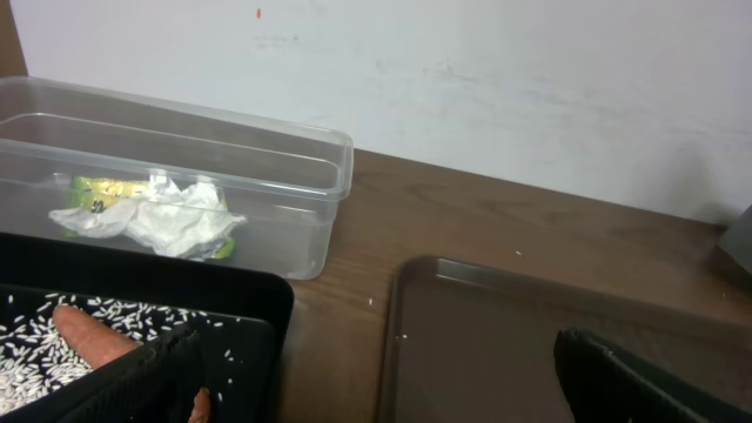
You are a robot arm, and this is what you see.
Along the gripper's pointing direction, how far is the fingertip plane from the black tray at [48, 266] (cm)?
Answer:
Close to 15.4 cm.
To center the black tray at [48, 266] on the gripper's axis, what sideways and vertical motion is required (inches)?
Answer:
Move the gripper 9.3 in to the left and 3.2 in down.
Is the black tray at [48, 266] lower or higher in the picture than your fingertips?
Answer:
In the picture, the black tray at [48, 266] appears higher than the fingertips.
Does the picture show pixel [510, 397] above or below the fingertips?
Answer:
Pixel [510, 397] appears below the fingertips in the picture.
